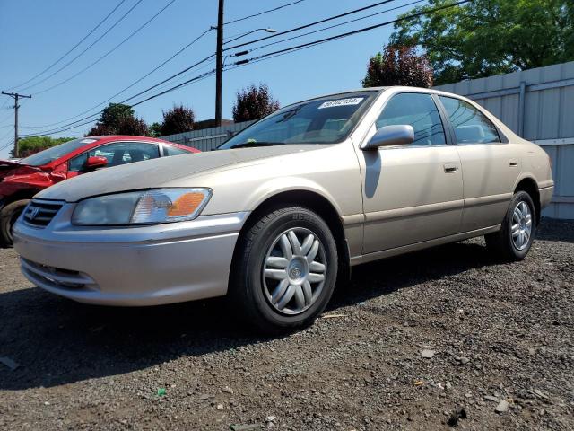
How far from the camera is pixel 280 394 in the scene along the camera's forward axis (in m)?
2.17

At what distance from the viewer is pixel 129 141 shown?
21.7ft

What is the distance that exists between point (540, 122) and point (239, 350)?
726 cm

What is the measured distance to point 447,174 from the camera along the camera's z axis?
12.4 ft

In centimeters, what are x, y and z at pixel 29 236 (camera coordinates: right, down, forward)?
(-149, 12, 280)

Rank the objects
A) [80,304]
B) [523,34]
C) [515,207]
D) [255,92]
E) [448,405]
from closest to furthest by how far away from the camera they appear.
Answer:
[448,405] → [80,304] → [515,207] → [255,92] → [523,34]

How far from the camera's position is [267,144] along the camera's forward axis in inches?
141

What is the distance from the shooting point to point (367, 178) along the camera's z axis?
3.21 meters

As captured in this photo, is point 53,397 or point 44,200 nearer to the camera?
point 53,397

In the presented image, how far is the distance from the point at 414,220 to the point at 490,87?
622 centimetres

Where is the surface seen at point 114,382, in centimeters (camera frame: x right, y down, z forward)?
(-82, 79, 231)

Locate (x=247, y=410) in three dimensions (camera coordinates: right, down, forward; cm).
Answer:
(-16, 82, 204)

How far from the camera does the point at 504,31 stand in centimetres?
3089

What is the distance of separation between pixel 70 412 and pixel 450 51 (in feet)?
123

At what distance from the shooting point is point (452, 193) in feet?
12.5

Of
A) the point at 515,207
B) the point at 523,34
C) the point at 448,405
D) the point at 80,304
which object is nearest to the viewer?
the point at 448,405

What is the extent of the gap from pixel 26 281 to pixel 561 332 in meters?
4.15

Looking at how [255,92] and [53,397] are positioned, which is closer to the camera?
[53,397]

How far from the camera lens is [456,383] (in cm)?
223

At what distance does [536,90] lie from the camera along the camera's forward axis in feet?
26.1

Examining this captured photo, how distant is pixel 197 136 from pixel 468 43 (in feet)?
76.8

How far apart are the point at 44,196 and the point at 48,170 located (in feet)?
10.8

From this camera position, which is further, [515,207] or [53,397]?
[515,207]
